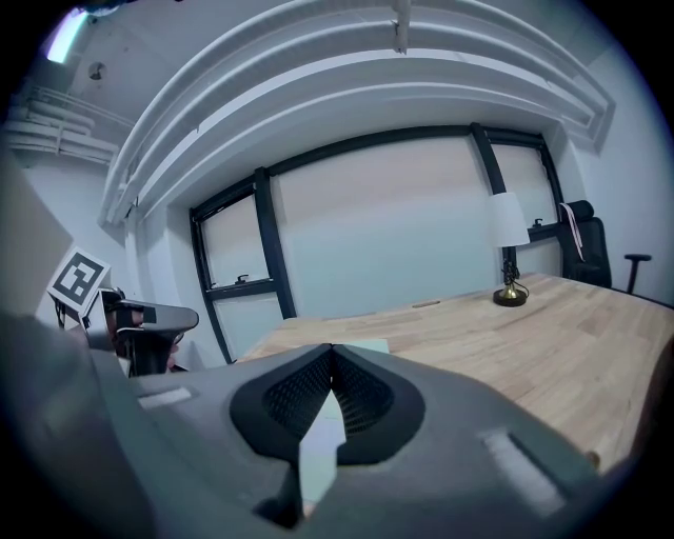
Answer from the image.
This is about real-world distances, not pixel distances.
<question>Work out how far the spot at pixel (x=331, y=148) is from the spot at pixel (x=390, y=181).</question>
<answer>~44.6cm</answer>
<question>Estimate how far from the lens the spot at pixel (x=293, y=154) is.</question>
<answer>~94.8cm</answer>
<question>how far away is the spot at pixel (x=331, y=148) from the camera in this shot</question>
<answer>~91.7cm</answer>
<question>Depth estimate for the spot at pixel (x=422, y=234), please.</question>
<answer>~90.4cm</answer>
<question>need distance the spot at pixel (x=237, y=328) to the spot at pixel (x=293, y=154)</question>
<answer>~153.5cm</answer>
